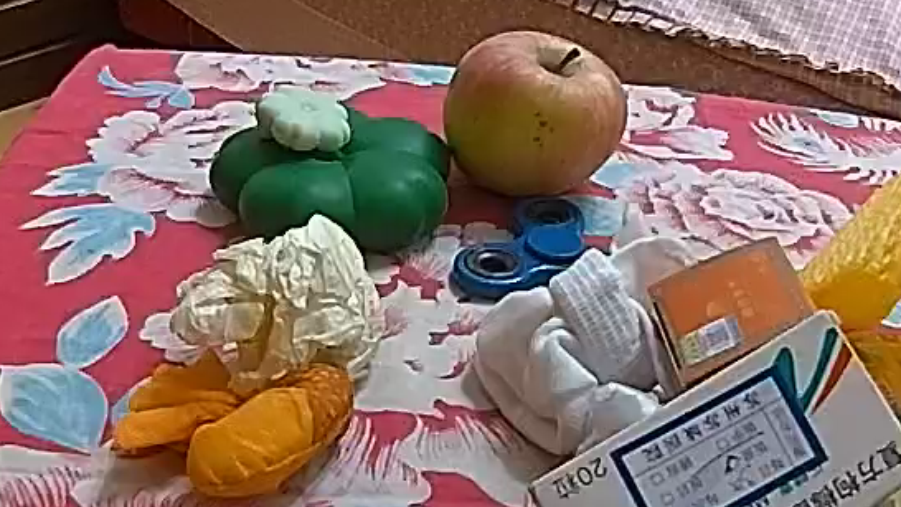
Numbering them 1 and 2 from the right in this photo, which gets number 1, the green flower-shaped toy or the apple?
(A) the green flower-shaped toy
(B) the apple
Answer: (B) the apple
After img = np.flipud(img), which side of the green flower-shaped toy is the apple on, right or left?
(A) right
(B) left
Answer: (A) right
